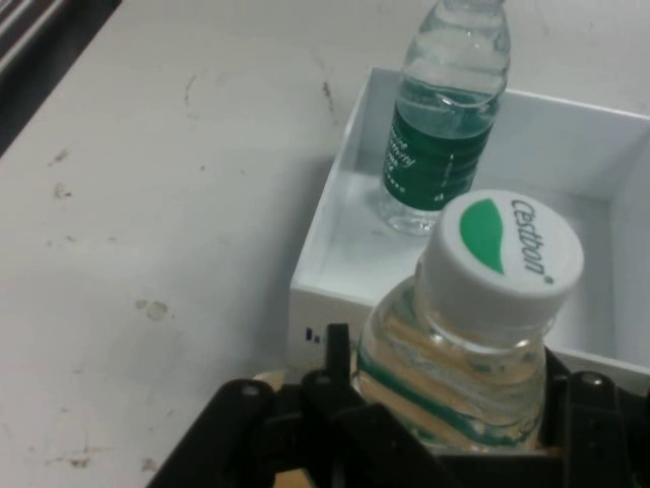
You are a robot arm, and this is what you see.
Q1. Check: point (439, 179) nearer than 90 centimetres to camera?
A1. yep

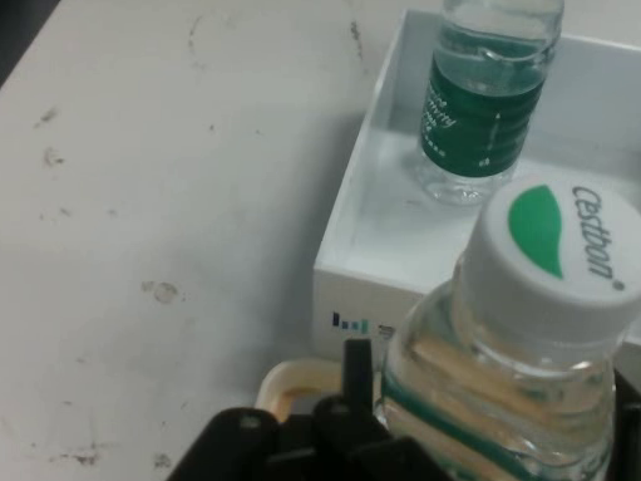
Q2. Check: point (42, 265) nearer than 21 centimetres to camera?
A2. nope

